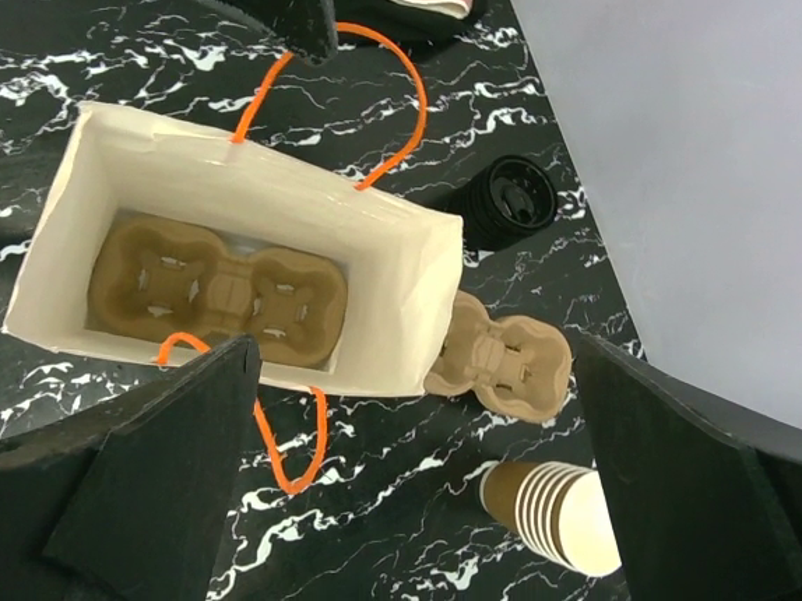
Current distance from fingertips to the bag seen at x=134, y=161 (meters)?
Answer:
0.245 m
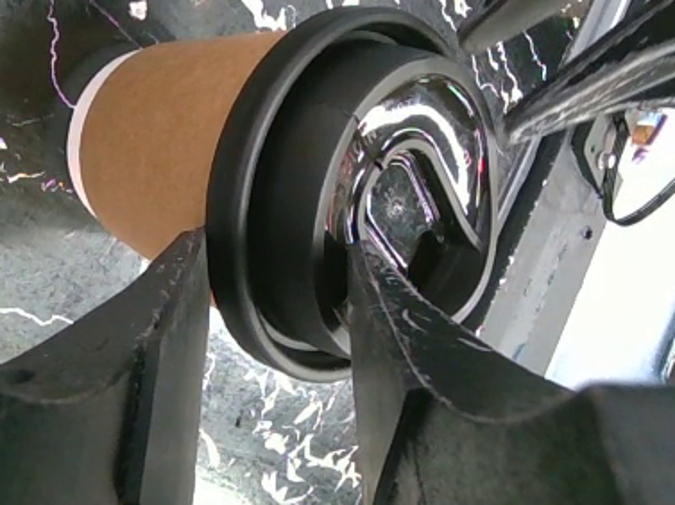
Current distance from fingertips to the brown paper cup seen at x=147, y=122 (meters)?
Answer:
0.049 m
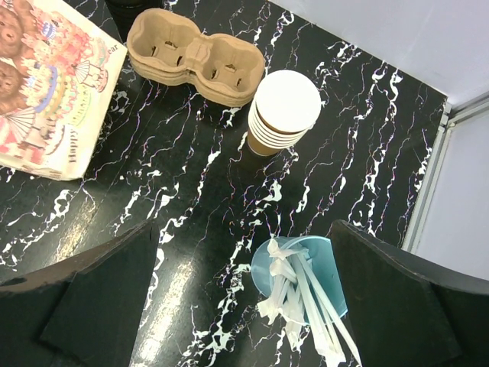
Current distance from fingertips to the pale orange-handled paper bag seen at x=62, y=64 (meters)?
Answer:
0.376 m
